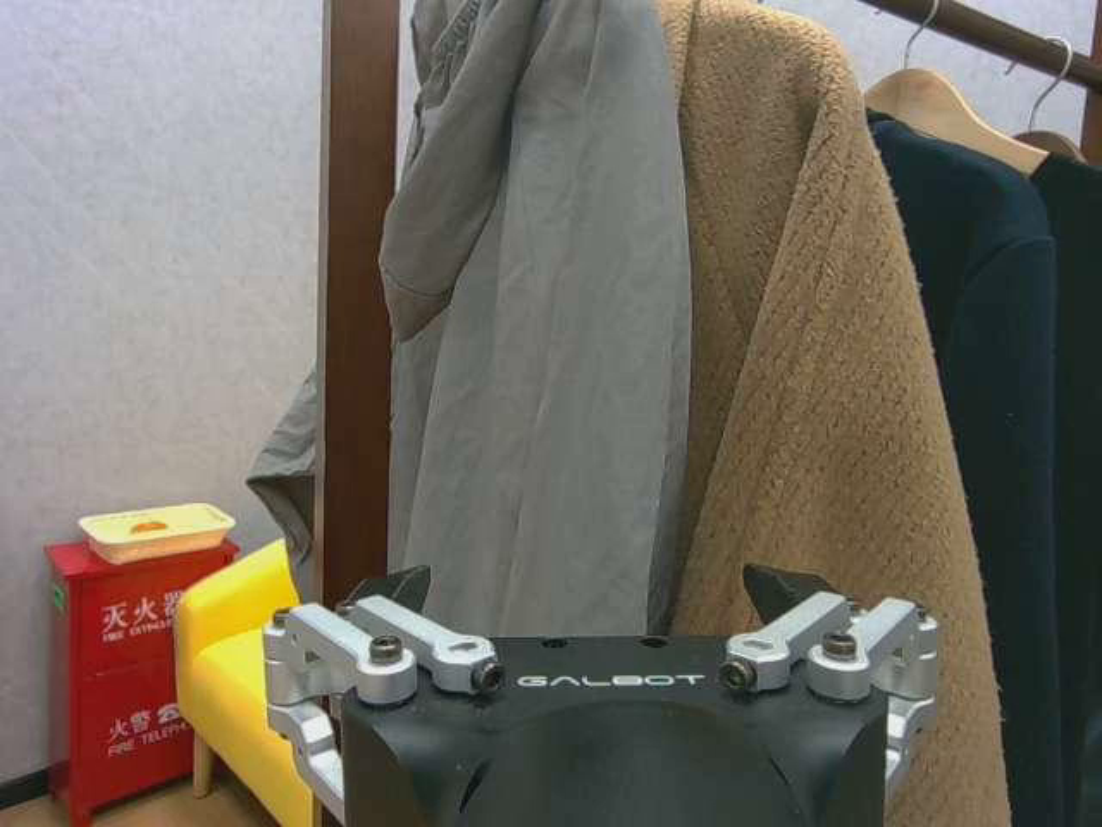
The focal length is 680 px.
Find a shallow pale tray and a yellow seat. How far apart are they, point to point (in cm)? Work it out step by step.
Shallow pale tray: at (155, 531), depth: about 157.2 cm
Yellow seat: at (240, 664), depth: about 147.6 cm
Difference across the image: about 36.5 cm
Depth difference = 157.2 - 147.6 = 9.6 cm
Distance = sqrt(difference across the image^2 + depth difference^2) = sqrt(36.5^2 + 9.6^2) = 37.7 cm
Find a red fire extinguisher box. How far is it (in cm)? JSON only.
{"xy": [112, 688], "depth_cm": 150.4}
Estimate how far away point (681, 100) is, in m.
0.292
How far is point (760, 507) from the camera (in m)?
0.234
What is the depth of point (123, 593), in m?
1.496
